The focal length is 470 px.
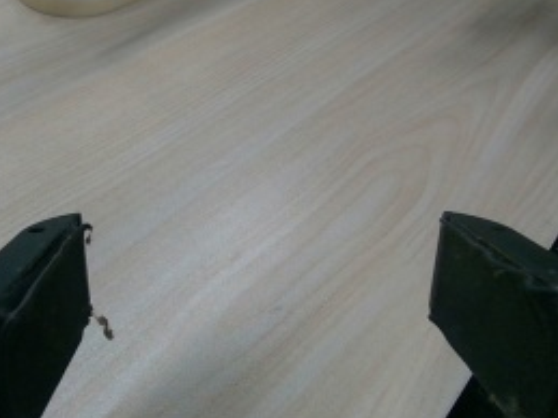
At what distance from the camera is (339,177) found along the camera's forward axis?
0.20 m

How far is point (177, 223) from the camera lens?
168 mm

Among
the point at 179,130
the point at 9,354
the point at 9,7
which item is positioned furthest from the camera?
the point at 9,7

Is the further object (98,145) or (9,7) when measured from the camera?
(9,7)

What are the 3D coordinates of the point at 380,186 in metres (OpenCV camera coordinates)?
(0.041, -0.009, 0.199)

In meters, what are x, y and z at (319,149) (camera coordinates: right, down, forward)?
(0.017, -0.026, 0.205)

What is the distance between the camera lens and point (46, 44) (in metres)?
0.21

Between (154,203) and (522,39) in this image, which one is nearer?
(154,203)

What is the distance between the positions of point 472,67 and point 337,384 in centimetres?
19.9

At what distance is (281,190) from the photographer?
187mm

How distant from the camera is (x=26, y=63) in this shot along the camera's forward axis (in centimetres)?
20.1

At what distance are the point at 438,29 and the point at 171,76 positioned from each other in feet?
0.55

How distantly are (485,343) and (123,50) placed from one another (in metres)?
0.20

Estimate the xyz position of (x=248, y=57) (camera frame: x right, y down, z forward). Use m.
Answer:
(-0.016, -0.077, 0.235)

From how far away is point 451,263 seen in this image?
0.09 metres

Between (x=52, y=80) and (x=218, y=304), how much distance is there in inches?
5.07

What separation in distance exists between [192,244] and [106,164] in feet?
0.16

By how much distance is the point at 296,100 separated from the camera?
0.22 m

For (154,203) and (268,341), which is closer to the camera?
(268,341)

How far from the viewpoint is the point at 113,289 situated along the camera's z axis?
147 millimetres

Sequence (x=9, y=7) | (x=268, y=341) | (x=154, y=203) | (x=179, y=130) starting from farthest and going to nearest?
1. (x=9, y=7)
2. (x=179, y=130)
3. (x=154, y=203)
4. (x=268, y=341)

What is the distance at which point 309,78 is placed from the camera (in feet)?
0.77

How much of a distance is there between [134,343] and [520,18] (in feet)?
1.01
